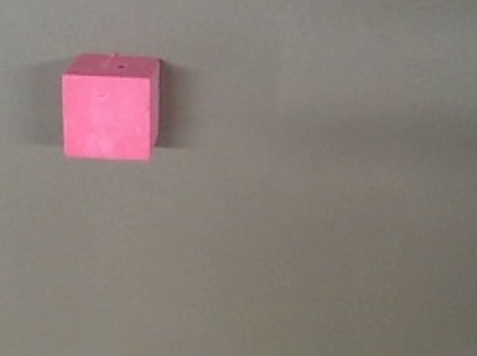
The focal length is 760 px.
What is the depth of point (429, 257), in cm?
60.1
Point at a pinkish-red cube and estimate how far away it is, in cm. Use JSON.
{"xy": [108, 90], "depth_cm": 50.7}
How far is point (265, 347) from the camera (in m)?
0.632
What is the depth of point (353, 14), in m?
0.545
